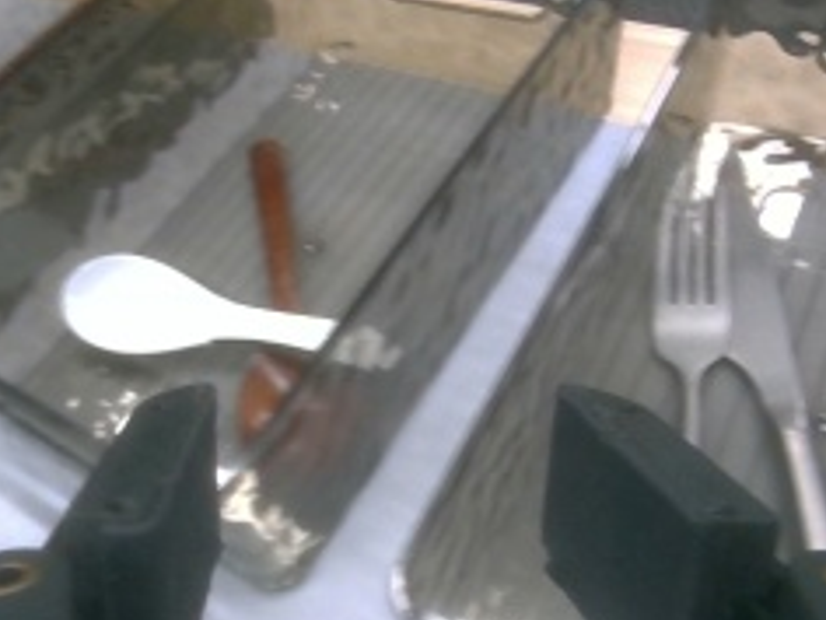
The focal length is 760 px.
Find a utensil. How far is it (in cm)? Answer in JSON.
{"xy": [761, 348], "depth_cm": 25.2}
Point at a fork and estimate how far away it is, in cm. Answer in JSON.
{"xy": [694, 306], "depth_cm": 26.6}
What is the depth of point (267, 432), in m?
0.185
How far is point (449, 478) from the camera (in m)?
0.167
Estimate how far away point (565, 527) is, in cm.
9.5
